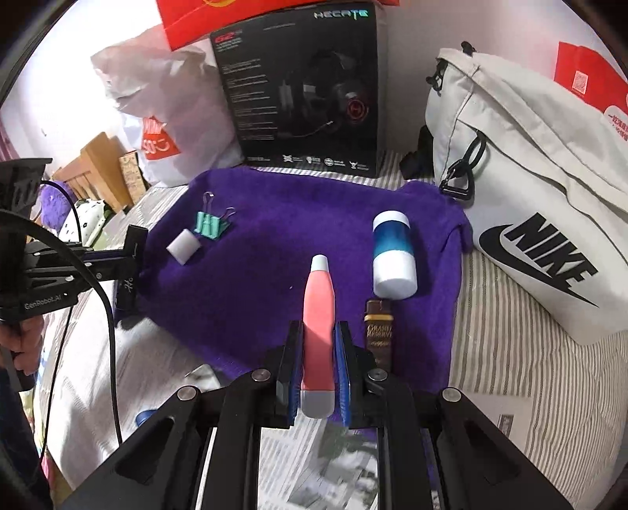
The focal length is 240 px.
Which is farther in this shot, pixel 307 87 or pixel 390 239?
pixel 307 87

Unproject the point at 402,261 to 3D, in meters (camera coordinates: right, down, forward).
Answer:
(0.064, -0.004, 0.179)

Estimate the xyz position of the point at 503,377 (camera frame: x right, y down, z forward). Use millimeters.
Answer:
(158, 95, 146)

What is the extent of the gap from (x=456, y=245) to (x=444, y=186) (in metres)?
0.053

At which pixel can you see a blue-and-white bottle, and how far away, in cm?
(393, 254), 18.5 cm

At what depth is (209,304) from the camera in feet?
0.711

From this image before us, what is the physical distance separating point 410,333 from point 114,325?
312 millimetres

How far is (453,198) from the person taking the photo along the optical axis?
0.200 m

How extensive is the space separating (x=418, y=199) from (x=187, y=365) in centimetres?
27.4

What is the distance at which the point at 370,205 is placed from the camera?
0.241 metres

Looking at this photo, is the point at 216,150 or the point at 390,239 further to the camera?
the point at 216,150

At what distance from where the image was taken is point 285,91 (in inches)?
9.25

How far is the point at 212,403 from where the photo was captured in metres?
0.066

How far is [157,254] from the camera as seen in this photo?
25.1 centimetres

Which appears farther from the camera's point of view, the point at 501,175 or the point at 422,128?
the point at 422,128

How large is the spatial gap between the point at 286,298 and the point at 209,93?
303 mm

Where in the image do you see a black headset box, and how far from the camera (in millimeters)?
[305, 90], 228 millimeters

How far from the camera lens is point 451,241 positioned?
19.1cm

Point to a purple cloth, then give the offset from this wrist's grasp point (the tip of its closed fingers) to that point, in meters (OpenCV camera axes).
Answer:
(274,219), offset (-0.052, -0.091, 0.141)

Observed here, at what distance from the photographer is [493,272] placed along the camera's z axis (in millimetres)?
205

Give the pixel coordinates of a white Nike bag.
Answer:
(541, 219)

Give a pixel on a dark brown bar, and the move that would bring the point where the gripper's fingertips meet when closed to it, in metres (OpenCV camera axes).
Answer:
(378, 334), offset (0.044, 0.014, 0.045)

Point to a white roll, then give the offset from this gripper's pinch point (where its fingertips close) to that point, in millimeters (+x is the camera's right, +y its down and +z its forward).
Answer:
(182, 244), offset (-152, -61, 107)
